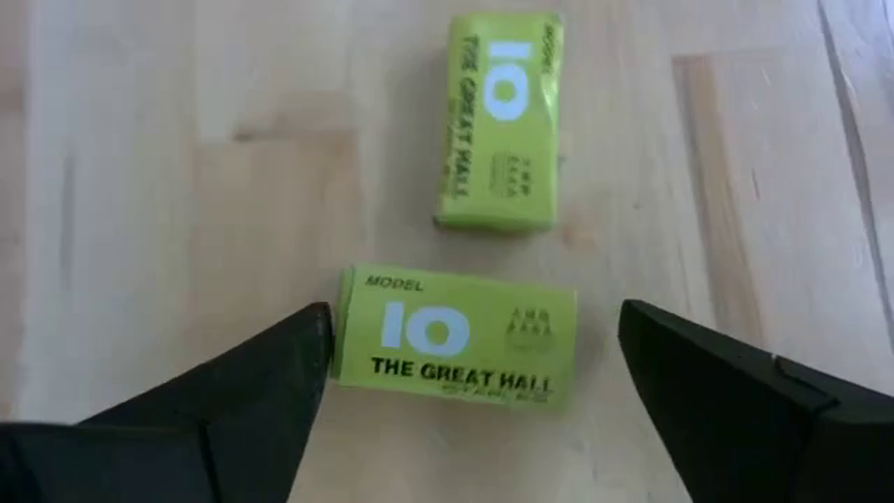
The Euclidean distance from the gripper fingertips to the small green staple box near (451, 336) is 0.5 in.
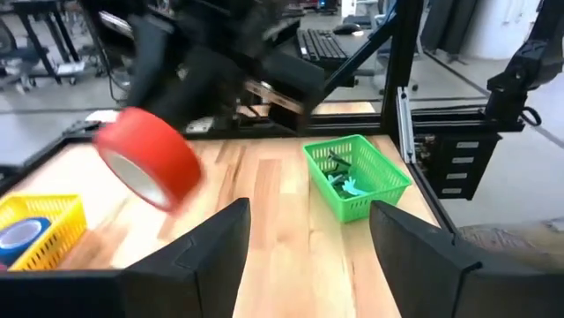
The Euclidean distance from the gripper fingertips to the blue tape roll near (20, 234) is 17.4 in.
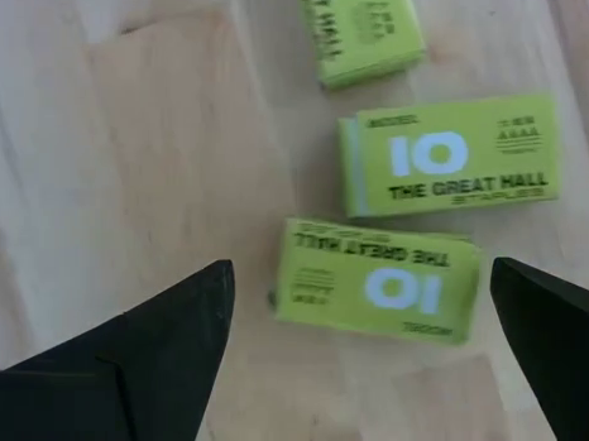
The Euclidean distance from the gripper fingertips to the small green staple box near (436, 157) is 1.4 in.
